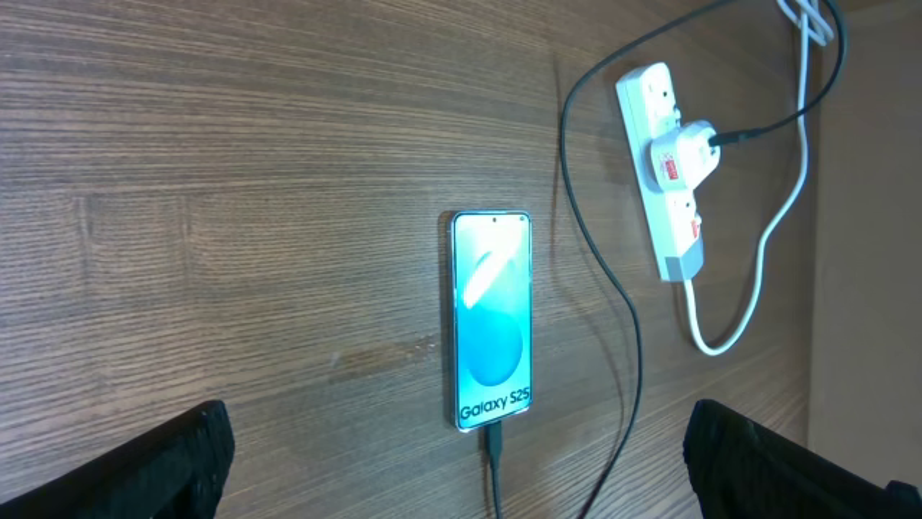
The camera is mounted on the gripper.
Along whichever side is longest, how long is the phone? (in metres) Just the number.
0.147
